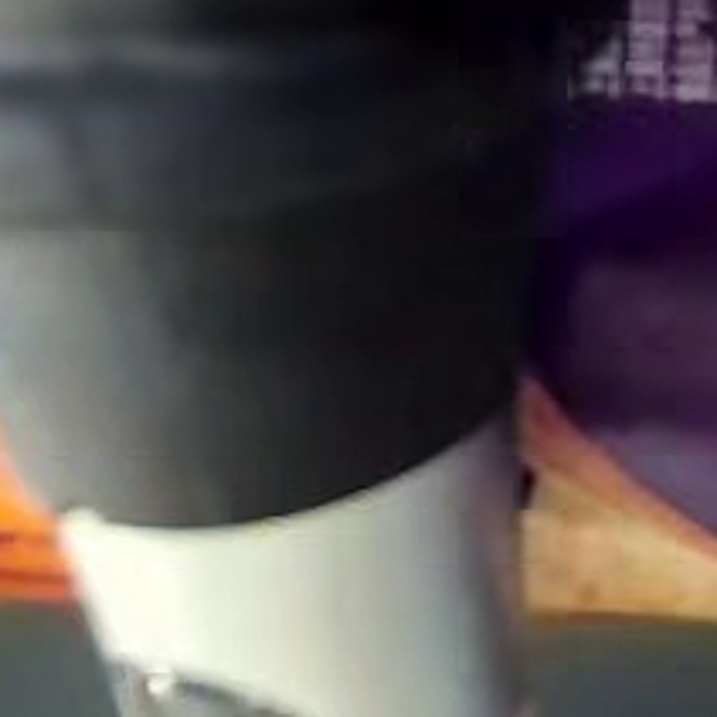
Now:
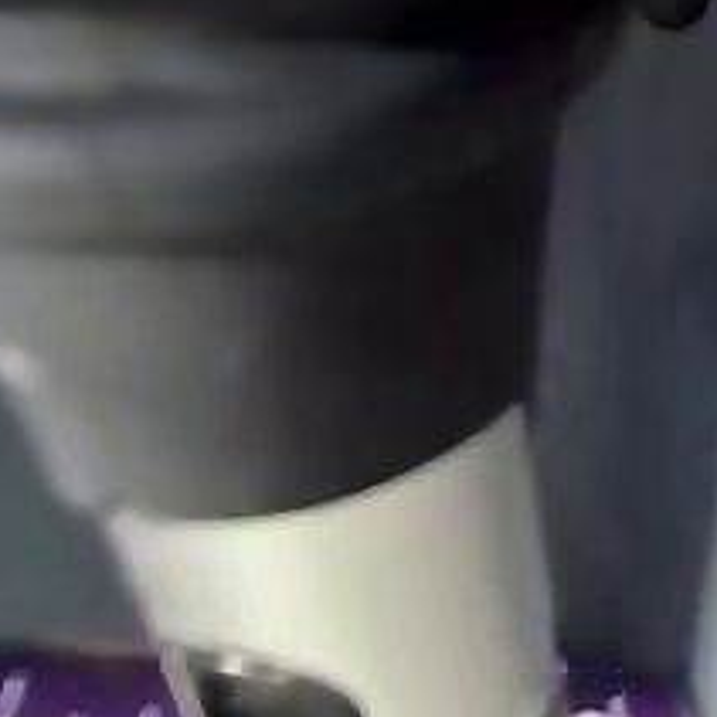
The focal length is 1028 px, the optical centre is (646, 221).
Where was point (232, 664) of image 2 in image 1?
on the gripper
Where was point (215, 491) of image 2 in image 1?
on the gripper
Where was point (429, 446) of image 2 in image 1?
on the gripper
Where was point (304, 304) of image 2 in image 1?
on the gripper
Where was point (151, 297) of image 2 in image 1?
on the gripper
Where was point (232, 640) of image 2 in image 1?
on the gripper
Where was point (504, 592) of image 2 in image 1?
on the gripper
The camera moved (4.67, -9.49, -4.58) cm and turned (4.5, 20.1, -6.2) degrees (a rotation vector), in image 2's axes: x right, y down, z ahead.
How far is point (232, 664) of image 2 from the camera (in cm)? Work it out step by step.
Match in image 1: it moves with the camera, so can't triangulate
Depth by eye: about 6.8 cm
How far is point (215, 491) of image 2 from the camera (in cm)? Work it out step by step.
Match in image 1: it moves with the camera, so can't triangulate
Depth by eye: about 6.2 cm
